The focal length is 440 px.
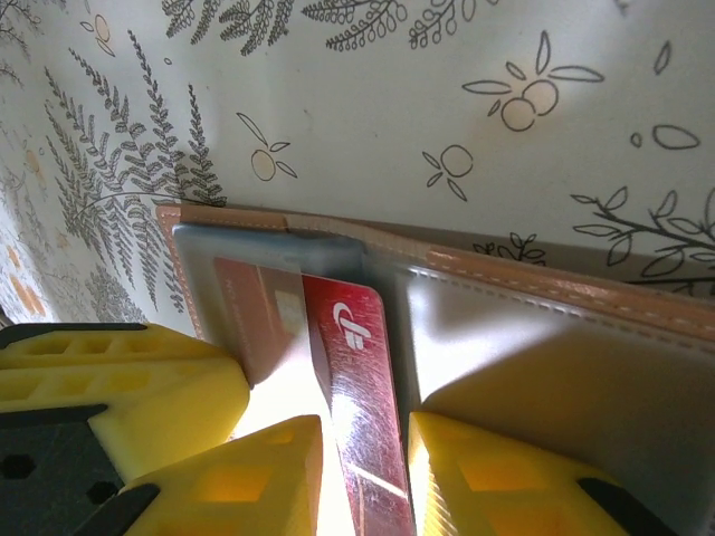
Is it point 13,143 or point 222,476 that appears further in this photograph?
point 13,143

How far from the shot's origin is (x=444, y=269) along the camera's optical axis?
77 millimetres

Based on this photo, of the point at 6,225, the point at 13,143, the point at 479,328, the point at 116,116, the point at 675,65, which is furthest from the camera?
the point at 6,225

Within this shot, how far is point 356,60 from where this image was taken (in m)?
0.079

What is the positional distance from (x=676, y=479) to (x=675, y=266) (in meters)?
0.033

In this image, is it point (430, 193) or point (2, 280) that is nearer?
point (430, 193)

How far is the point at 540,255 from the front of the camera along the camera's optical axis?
7.2 cm

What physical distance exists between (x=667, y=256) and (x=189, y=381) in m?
0.104

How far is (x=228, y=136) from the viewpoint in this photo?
0.365ft

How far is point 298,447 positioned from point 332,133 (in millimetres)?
60

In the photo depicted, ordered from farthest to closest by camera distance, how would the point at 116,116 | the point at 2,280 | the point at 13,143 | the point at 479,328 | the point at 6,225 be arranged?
the point at 2,280 > the point at 6,225 > the point at 13,143 > the point at 116,116 > the point at 479,328

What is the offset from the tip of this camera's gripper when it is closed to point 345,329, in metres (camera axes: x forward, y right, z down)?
(-0.002, -0.004, -0.023)

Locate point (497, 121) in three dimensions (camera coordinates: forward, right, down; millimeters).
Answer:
(68, 21, -23)

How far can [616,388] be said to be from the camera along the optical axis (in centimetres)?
6.6

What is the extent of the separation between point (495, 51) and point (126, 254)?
174 millimetres

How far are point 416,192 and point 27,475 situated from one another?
0.324 ft

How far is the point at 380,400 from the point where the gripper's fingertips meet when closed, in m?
0.008

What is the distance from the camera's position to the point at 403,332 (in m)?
0.089

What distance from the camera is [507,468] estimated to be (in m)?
0.070

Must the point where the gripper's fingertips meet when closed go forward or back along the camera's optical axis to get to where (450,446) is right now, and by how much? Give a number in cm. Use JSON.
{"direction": "back", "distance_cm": 1.9}

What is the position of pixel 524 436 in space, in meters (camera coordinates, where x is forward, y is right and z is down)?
(0.080, 0.030, 0.031)

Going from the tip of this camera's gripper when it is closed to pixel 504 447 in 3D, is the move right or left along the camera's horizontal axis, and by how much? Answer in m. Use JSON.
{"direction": "right", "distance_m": 0.023}

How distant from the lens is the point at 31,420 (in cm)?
8.9

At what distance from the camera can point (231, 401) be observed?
0.394 feet

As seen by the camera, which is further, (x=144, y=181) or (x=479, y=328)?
(x=144, y=181)

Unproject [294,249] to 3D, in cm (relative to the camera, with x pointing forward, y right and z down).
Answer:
(9.2, -1.4, -0.4)

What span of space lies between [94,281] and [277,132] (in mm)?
187
